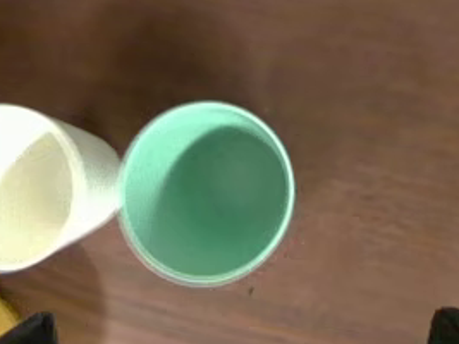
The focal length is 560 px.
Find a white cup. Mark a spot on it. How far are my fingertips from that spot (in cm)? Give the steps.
Where the fingertips would meet: pixel (245, 340), depth ≈ 9.5 cm
White cup: pixel (18, 186), depth ≈ 30.8 cm
Ahead = object depth − fingertip depth = 30.8 − 9.5 = 21.3 cm
Right of the fingertips ≈ -12.8 cm
Down from the fingertips ≈ -0.9 cm
Total distance = √(ahead² + right² + down²) = √(21.3² + (-12.8)² + (-0.9)²) = 24.9 cm
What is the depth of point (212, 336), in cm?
32.1
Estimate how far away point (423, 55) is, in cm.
30.6
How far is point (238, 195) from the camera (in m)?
0.32
